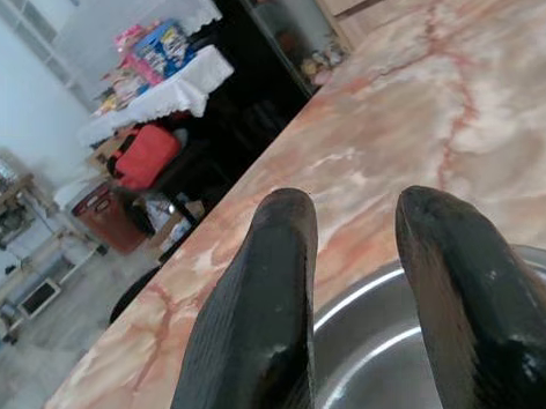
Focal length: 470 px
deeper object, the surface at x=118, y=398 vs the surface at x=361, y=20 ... the surface at x=361, y=20
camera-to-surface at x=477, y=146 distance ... 13 inches
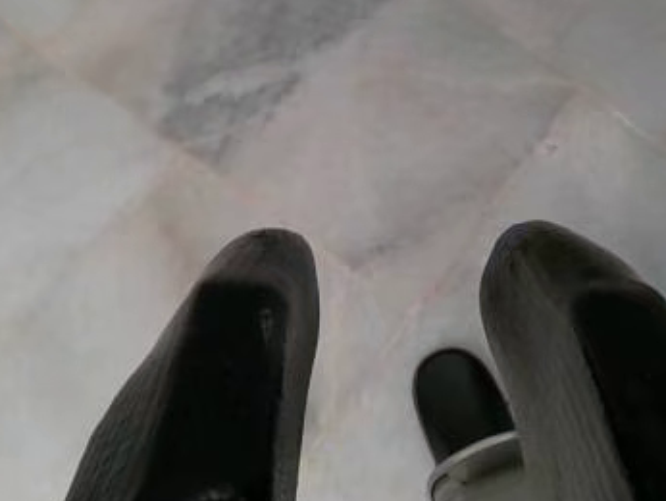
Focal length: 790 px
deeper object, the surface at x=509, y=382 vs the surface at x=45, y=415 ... the surface at x=45, y=415
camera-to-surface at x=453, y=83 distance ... 27 inches
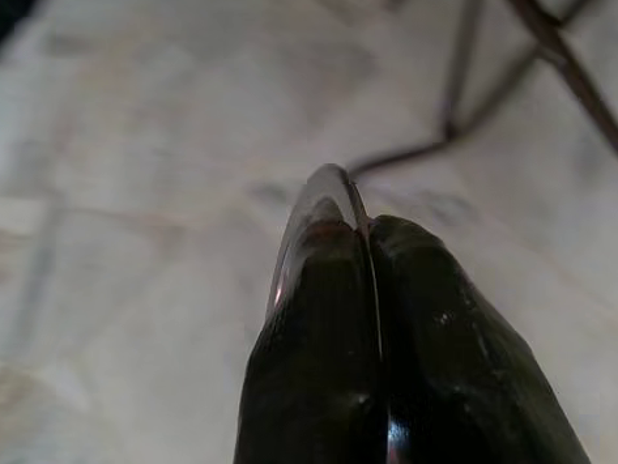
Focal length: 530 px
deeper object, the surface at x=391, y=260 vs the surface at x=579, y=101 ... the surface at x=579, y=101
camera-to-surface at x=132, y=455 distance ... 33 inches
